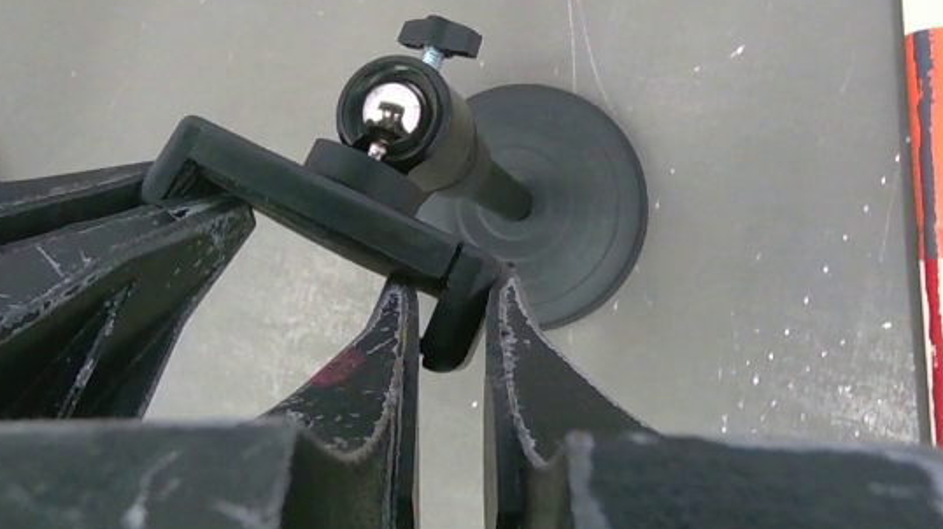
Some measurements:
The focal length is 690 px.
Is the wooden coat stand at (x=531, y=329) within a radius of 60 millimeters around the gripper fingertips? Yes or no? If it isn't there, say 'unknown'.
unknown
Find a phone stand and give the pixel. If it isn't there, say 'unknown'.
(x=444, y=163)
